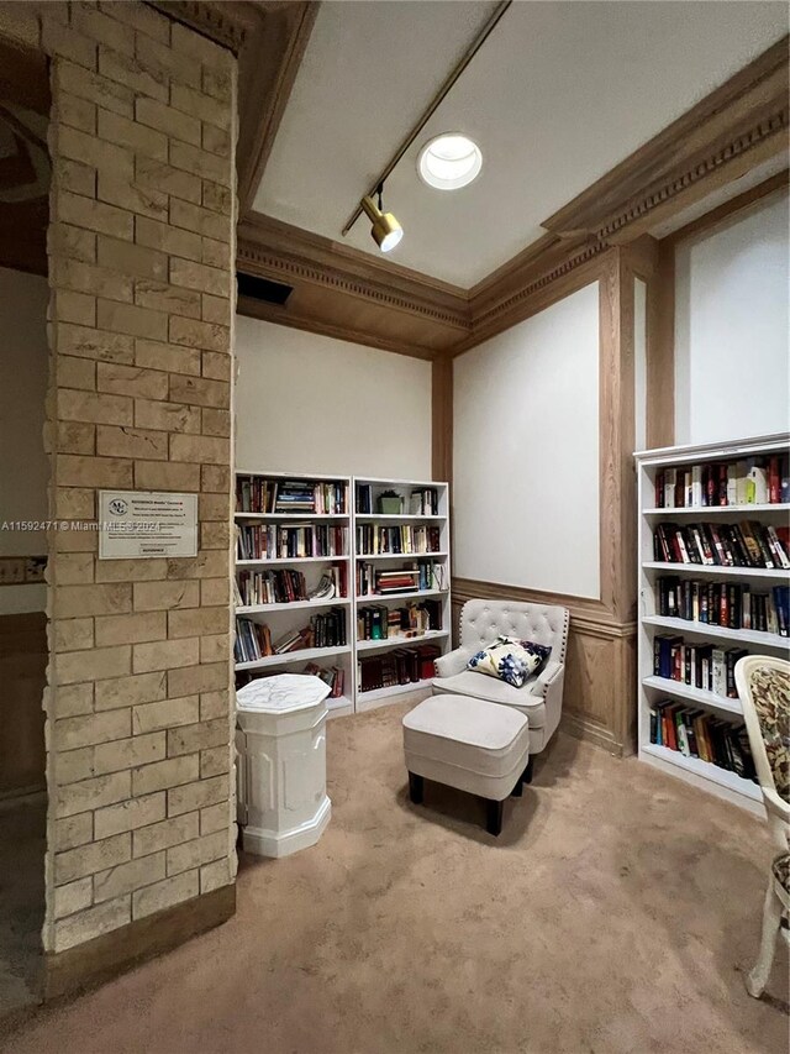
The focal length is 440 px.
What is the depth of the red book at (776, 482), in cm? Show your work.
Endpoints: (774, 455), (775, 504)
Real size ≈ 23.5 cm
Size in pixels = sqrt((775 - 774)^2 + (504 - 455)^2) = 49 px
Depth = focal length * real size / size in pixels = 440 * 23.5 / 49 = 211.0 cm
